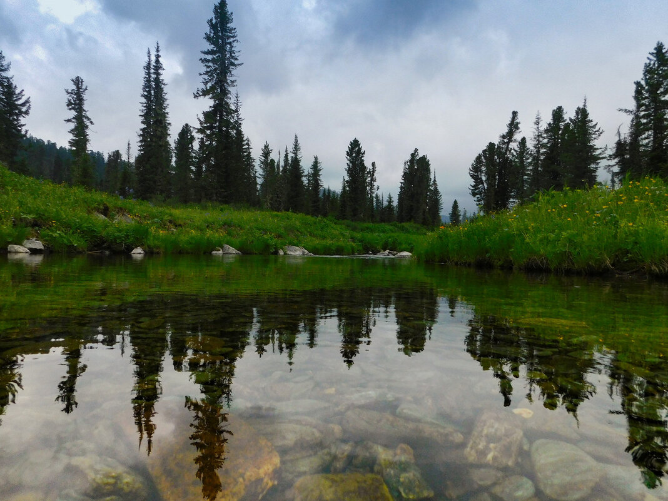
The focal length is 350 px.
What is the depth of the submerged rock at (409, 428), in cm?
112.6
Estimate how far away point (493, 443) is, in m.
1.063
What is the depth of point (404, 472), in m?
0.914
